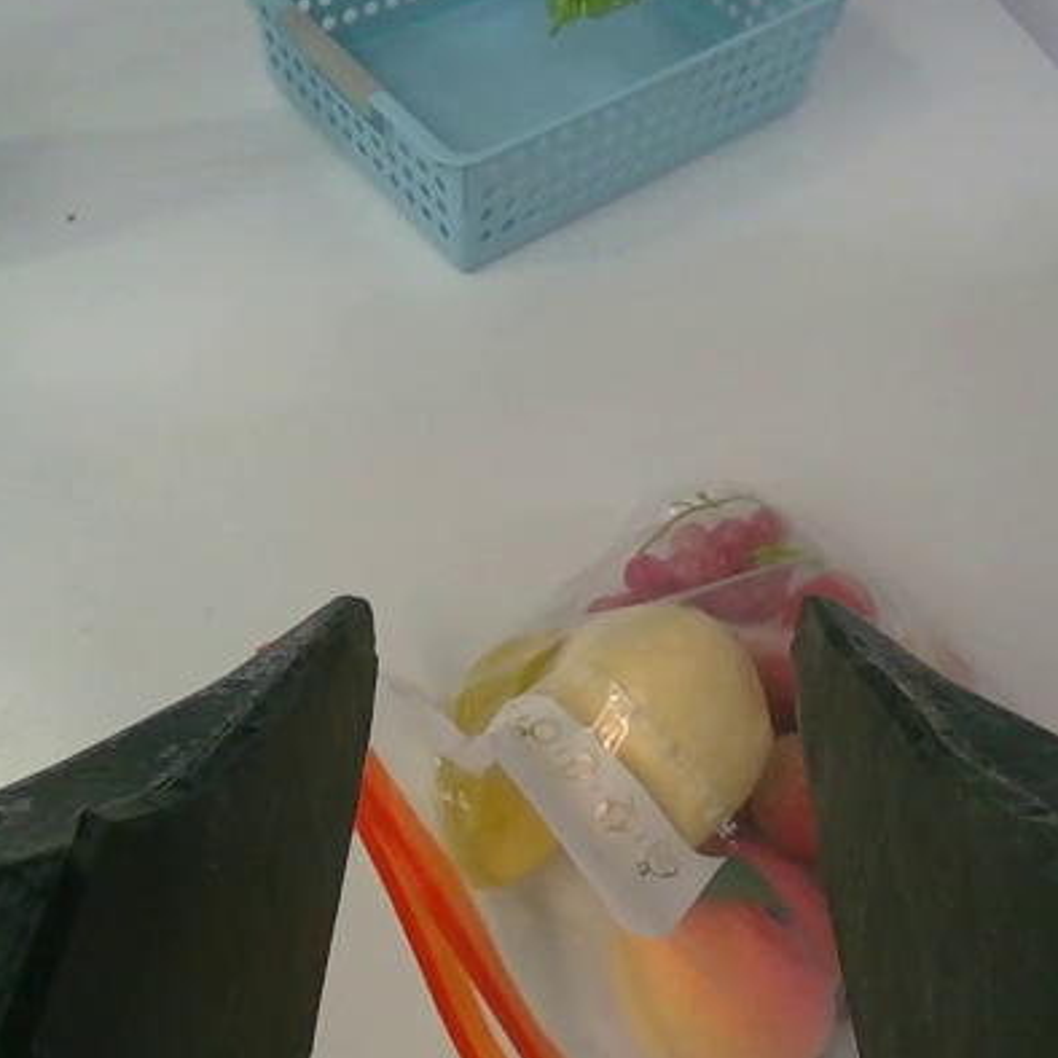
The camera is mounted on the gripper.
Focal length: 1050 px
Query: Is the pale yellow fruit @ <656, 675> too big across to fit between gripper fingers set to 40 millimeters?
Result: yes
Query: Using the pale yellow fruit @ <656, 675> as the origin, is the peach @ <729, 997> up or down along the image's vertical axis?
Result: down
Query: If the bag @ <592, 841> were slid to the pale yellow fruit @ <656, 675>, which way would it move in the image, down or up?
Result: up
